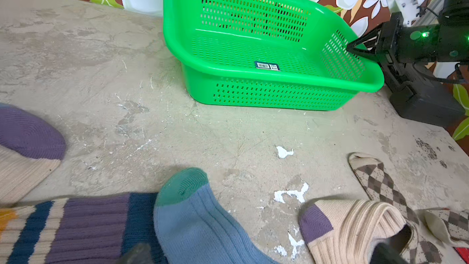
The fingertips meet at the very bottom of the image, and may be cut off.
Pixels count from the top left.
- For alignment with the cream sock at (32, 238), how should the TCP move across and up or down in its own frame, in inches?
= left 7.6; down 2.9
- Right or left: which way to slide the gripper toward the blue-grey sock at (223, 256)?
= left
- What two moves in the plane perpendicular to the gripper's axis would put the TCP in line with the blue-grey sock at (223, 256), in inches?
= left 1.6; down 4.6
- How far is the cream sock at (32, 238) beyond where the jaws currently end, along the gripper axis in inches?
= 2.7
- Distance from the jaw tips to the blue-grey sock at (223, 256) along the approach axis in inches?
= 3.3
